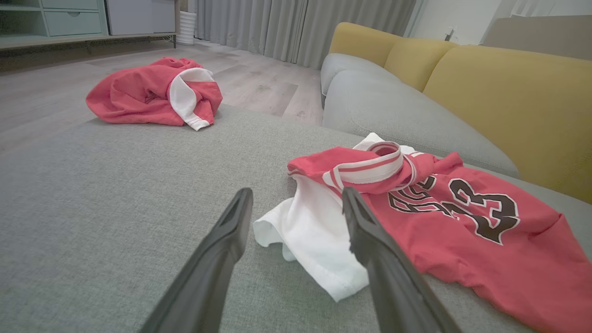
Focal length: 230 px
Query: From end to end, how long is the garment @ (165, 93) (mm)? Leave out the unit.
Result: 175
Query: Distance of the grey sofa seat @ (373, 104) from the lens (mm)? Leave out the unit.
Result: 753
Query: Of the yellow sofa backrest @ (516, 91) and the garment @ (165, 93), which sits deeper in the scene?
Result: yellow sofa backrest
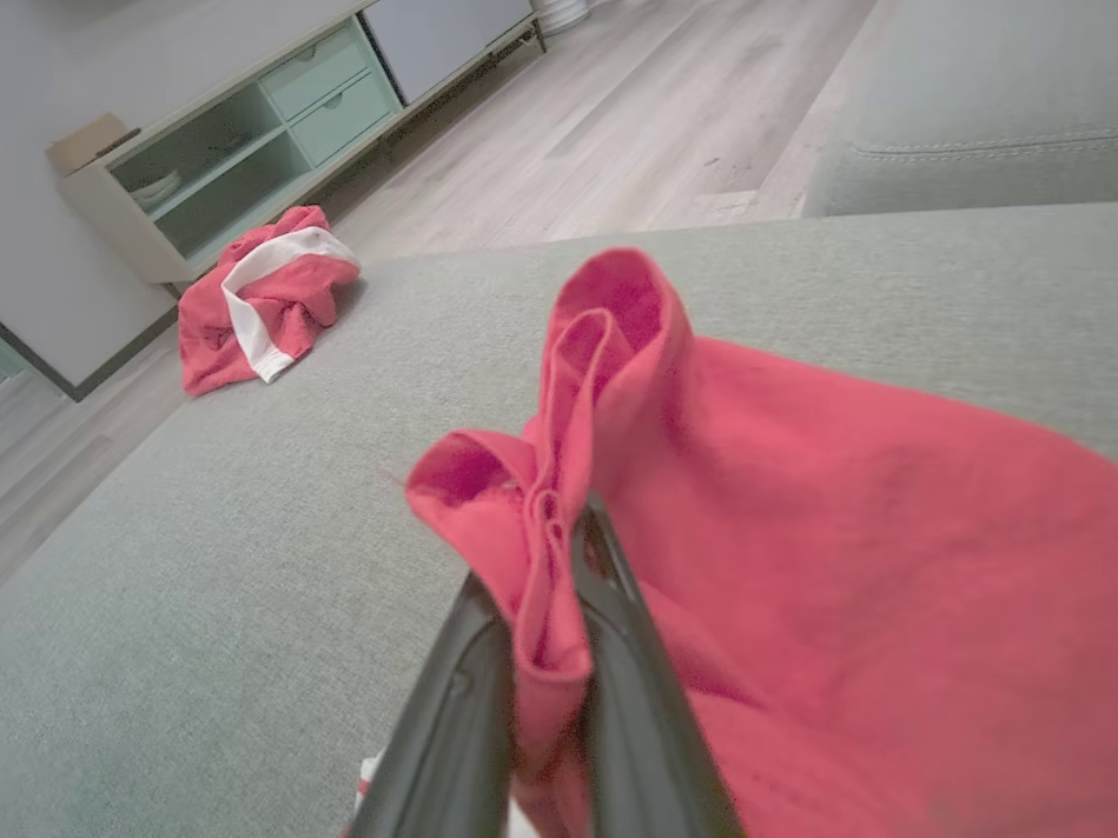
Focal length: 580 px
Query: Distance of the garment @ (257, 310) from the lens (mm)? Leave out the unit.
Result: 417
